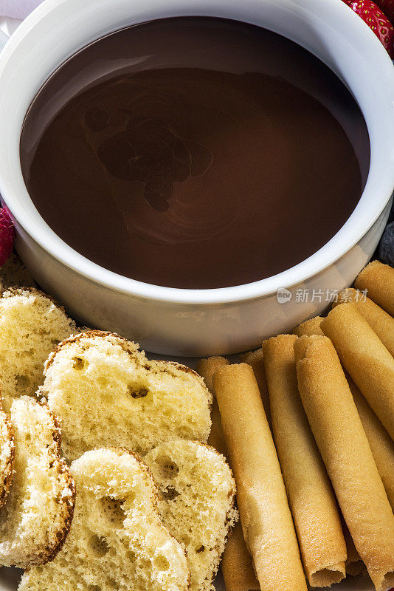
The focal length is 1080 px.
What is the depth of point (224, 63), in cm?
41.4
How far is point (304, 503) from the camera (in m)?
0.350
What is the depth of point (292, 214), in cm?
37.6
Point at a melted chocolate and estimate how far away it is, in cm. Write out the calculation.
Location: (195, 154)
Edge pixels: (21, 148), (369, 156)
Size in the image = √((369 − 21)² + (156 − 148)²) = 348 px
Real size ≈ 12.5 cm
Distance = focal length × real size / size in the image = 1080 × 12.5 / 348 = 38.8 cm
